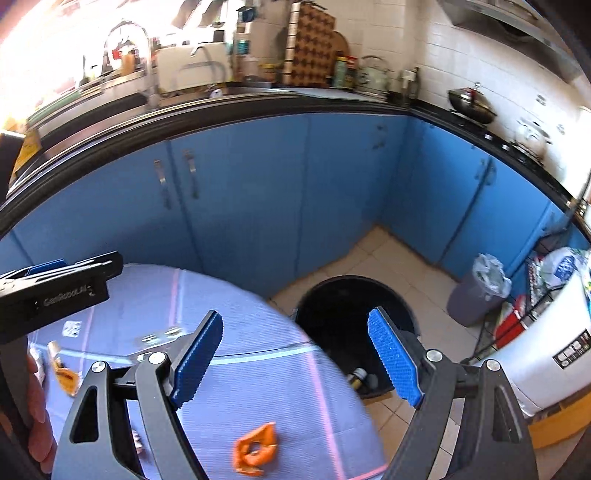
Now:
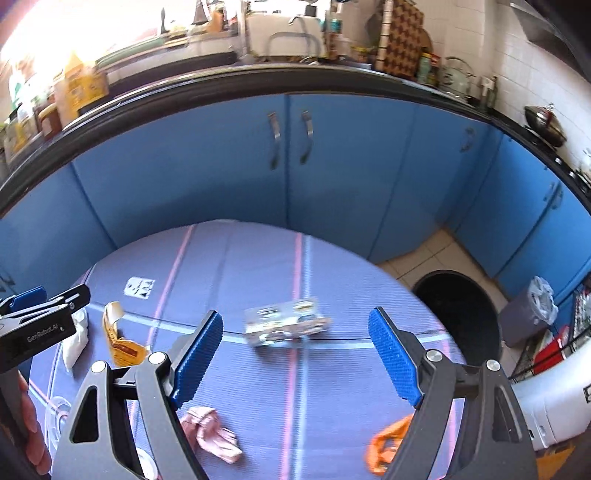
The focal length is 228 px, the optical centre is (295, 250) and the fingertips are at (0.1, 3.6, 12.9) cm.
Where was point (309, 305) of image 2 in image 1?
[178, 330]
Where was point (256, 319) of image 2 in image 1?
[142, 345]
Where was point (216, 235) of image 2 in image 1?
[119, 280]
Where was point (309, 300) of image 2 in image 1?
[178, 326]
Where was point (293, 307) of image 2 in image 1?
[166, 333]
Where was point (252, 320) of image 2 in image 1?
[138, 345]
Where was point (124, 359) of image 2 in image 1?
[66, 383]
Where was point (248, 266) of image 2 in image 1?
[139, 303]
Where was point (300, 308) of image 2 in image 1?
[171, 334]
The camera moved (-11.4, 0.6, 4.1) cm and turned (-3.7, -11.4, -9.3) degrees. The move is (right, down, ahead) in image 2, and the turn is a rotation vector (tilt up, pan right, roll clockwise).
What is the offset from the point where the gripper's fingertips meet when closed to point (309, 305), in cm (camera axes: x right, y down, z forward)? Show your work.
In image 1: (178, 330)
Lens distortion: too large to triangulate
Depth by eye ≈ 21.1 cm
Right of the camera = (x − centre x) × depth ÷ focal length = (309 − 295) × 21.1 ÷ 228 = 1.3 cm
Down from the camera = (y − centre y) × depth ÷ focal length = (305 − 250) × 21.1 ÷ 228 = 5.1 cm
Offset = (right, down, depth) − fingertips = (1.3, 5.1, 21.1) − (0.1, 3.6, 12.9) = (1.2, 1.5, 8.2) cm
Would the fingertips close on that exact spot? no
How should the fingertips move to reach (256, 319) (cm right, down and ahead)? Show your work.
In image 1: (142, 345)
Lens distortion: too large to triangulate
Depth by eye ≈ 20.0 cm
Right of the camera ≈ -3.6 cm
Down from the camera ≈ 6.4 cm
Offset = (right, down, depth) − fingertips = (-3.6, 6.4, 20.0) − (0.1, 3.6, 12.9) = (-3.7, 2.8, 7.1) cm
Would the fingertips close on that exact spot? no
